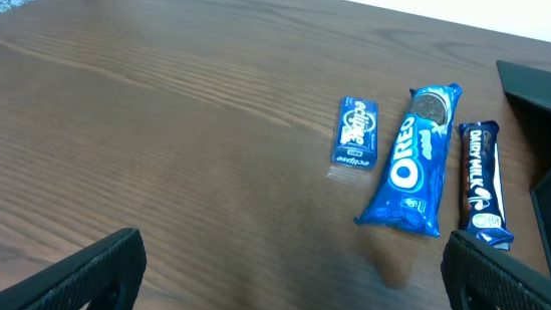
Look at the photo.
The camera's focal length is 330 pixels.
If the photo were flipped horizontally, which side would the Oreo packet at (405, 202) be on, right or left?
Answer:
left
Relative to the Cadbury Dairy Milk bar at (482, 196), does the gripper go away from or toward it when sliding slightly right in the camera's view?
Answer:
toward
